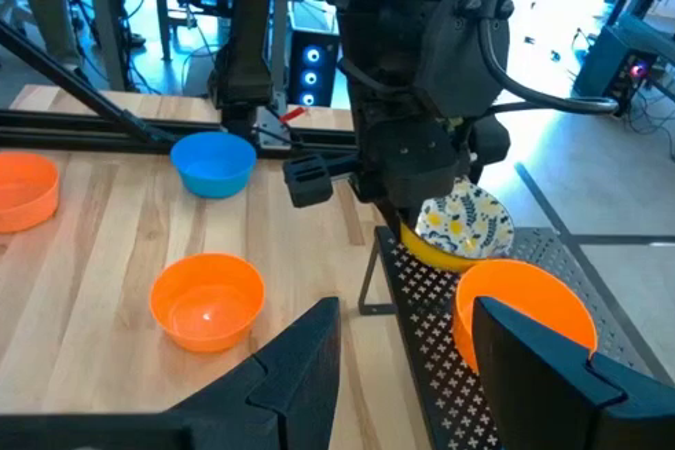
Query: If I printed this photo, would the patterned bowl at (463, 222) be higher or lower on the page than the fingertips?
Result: higher
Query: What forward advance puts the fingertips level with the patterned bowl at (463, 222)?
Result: 350 mm
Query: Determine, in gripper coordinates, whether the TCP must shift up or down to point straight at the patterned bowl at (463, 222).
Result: down
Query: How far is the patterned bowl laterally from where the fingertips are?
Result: right: 82 mm
